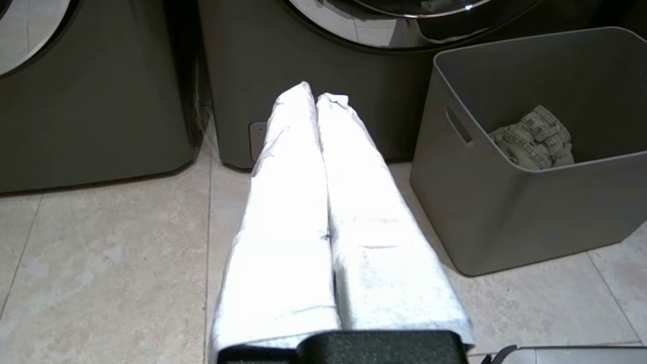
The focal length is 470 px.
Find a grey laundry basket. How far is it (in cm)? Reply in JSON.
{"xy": [516, 217], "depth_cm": 65.2}
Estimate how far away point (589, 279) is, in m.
0.778
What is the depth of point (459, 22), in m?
0.725
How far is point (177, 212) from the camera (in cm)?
89.9
